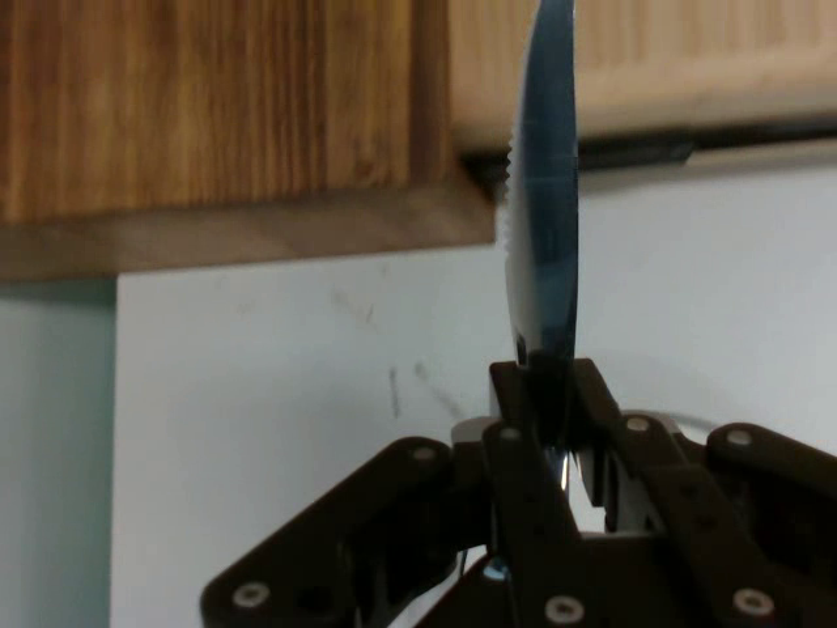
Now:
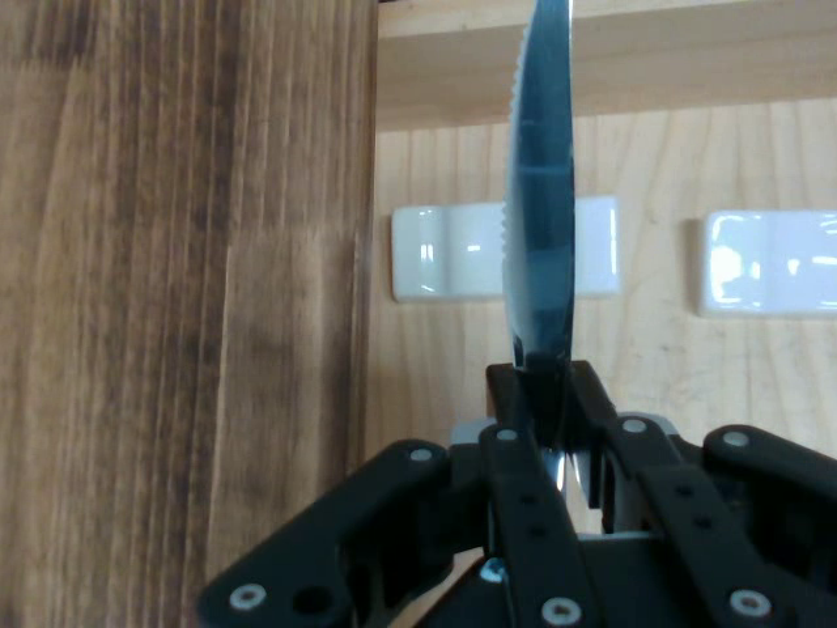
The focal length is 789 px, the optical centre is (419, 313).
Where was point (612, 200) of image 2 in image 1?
out of view
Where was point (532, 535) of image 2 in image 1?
on the gripper
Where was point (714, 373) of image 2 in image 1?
out of view
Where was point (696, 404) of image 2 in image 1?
out of view
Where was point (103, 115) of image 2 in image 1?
out of view
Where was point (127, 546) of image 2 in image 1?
out of view
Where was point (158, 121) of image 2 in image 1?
out of view
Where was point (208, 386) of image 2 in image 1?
out of view
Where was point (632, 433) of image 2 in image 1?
on the gripper
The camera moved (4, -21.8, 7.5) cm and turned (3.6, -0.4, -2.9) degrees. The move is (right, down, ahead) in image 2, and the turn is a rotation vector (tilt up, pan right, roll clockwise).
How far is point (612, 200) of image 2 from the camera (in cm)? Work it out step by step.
In image 1: out of view, so can't triangulate
Depth by eye ≈ 34.6 cm
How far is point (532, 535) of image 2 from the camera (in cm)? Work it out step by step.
In image 1: it moves with the camera, so can't triangulate
Depth by eye ≈ 10.9 cm
